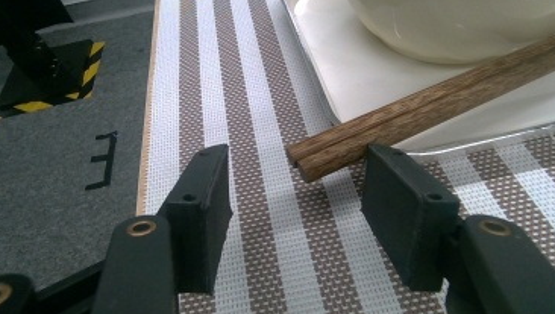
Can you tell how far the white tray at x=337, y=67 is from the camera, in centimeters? 16.5 cm
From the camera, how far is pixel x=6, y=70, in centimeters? 121.4 cm
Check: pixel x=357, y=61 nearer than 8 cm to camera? nope
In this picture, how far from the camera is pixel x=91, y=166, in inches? 35.7 in
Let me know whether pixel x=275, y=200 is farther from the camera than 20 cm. nope
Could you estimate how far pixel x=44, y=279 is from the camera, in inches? 28.8 in
